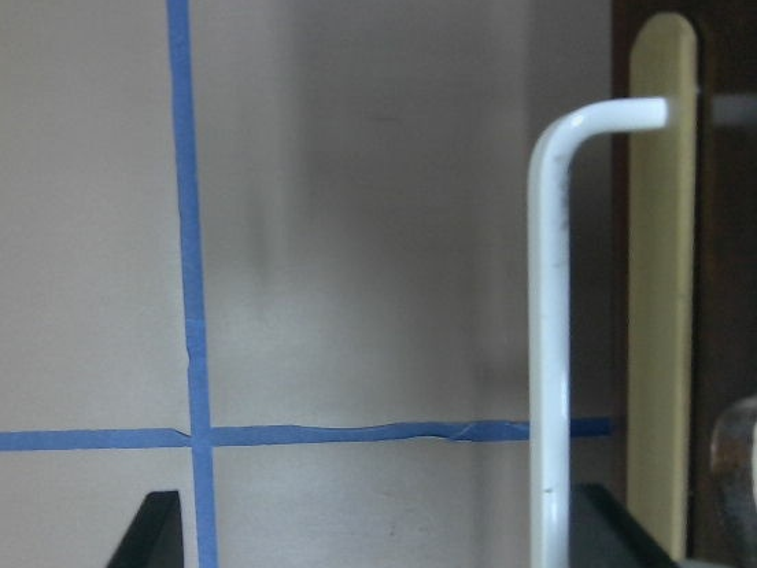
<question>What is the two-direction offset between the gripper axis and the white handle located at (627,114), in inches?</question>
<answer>2.5 right, 3.8 up</answer>
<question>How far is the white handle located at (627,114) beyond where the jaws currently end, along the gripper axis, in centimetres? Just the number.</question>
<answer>1.2</answer>
